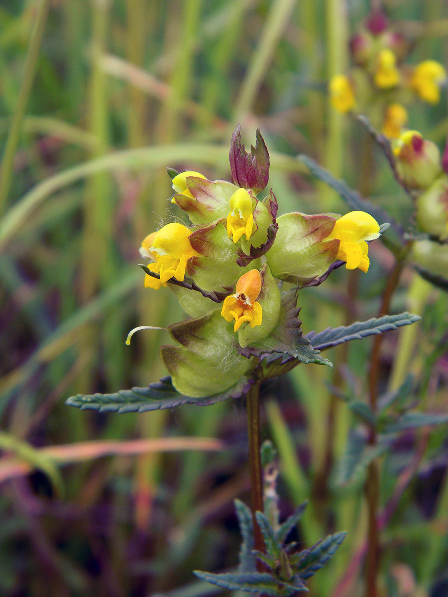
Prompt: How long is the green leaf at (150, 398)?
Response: 2.5 cm

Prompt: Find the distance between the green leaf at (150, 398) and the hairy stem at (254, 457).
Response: 1.8 cm

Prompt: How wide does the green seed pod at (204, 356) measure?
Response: 1.1 cm

